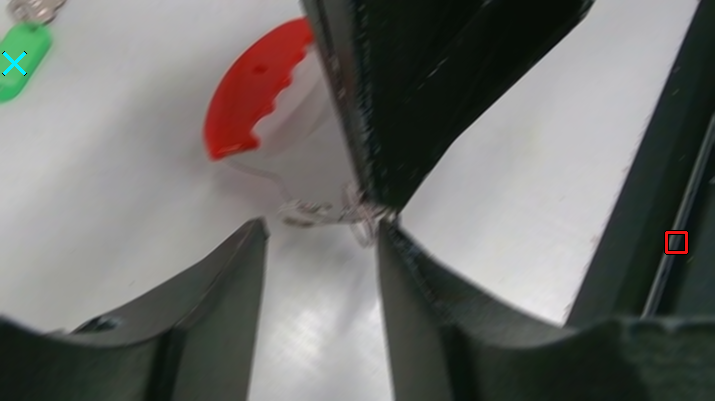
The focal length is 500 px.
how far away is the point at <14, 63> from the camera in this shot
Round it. around 25 centimeters
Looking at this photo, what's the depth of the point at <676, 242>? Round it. around 24 centimeters
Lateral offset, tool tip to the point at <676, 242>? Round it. right 17 centimeters
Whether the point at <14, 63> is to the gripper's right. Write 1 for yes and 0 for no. 0
